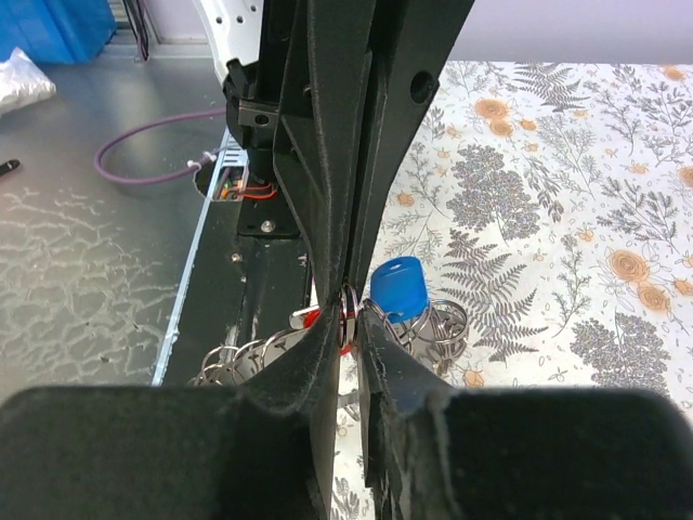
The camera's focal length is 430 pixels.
- With the camera at the origin and axes x right, y down, z forward, what are the coordinates of the blue tag in inches?
= (0.7, 0.3, 6.1)
